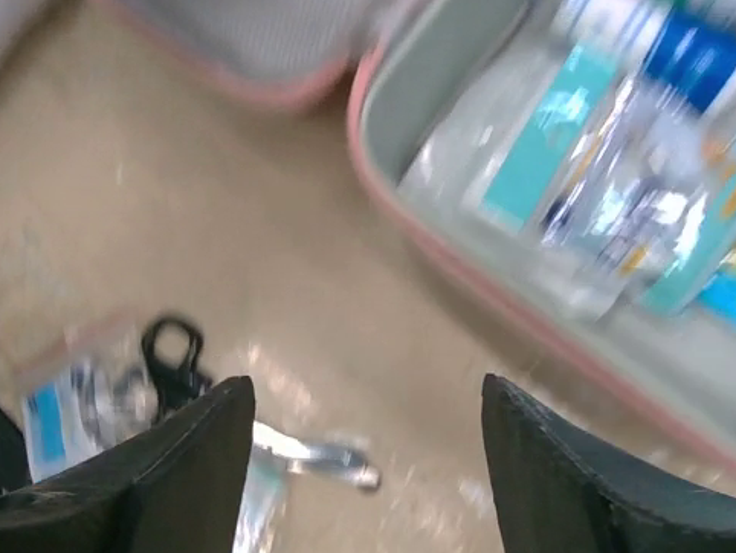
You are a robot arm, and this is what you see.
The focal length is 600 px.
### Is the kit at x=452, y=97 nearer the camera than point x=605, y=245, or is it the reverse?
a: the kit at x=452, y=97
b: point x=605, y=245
b

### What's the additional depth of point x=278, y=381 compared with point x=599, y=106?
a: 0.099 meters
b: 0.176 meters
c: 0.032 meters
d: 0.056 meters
d

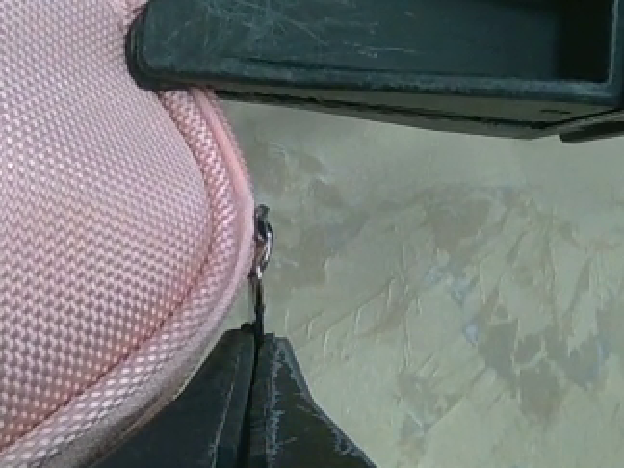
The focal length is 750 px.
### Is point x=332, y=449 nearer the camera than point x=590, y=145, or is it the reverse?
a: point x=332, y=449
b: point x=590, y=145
a

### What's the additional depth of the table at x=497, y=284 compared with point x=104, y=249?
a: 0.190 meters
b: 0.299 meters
a

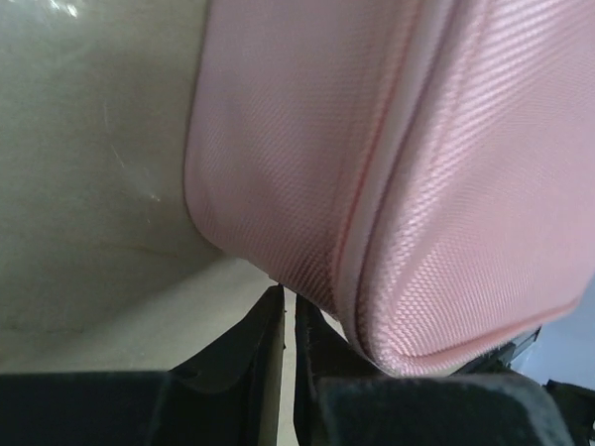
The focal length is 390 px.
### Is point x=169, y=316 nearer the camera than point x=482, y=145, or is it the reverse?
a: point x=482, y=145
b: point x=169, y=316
a

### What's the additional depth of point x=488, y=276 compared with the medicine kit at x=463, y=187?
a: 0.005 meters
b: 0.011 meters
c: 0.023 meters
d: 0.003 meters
c

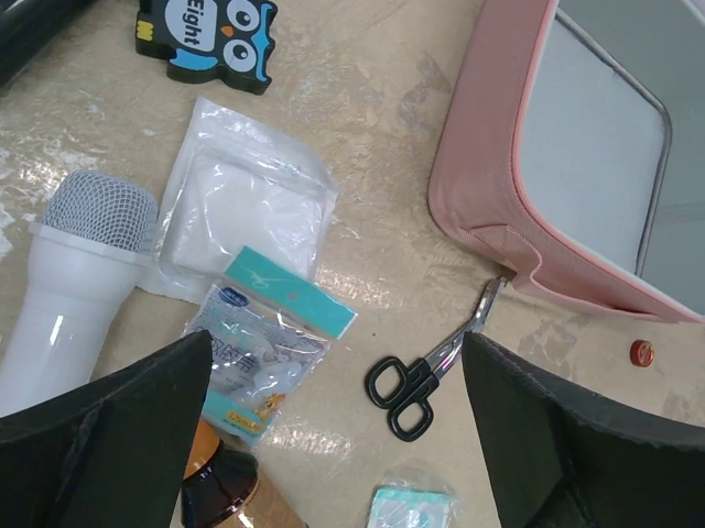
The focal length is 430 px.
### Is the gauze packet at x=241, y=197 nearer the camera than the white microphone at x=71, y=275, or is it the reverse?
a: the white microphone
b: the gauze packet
a

